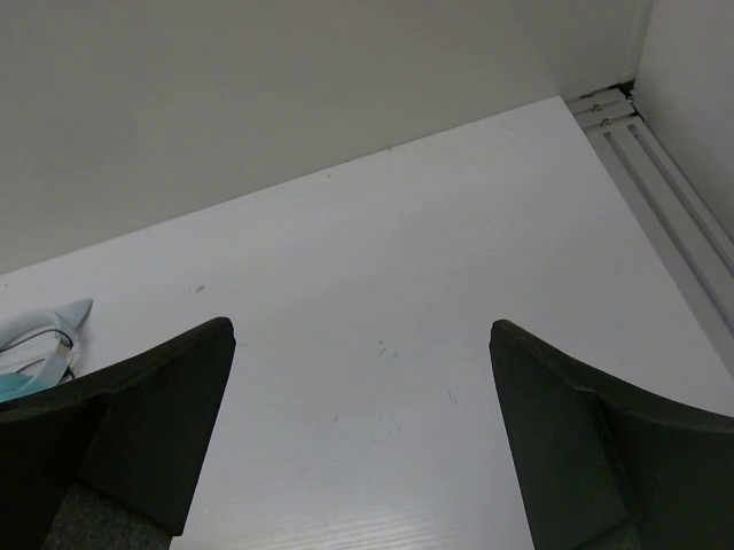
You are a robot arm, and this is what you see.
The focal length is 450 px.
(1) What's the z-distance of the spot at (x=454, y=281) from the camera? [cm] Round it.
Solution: approx. 49 cm
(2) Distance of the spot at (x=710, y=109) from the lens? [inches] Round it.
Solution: approx. 18 in
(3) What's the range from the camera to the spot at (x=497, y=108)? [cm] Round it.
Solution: approx. 59 cm
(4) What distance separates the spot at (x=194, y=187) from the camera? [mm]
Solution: approx. 632 mm
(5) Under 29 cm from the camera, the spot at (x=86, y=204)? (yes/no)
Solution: no
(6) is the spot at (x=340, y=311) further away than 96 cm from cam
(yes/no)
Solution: no
